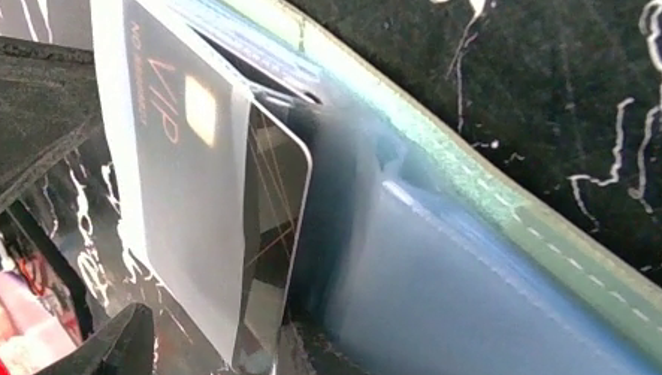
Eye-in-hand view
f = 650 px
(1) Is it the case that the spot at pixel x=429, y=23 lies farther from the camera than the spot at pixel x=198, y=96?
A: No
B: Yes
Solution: A: No
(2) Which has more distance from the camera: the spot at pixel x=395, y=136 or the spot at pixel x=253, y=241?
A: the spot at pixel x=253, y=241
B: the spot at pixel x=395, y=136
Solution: A: the spot at pixel x=253, y=241
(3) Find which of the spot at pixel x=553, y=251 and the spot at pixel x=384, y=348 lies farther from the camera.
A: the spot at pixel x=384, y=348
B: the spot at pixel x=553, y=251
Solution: A: the spot at pixel x=384, y=348
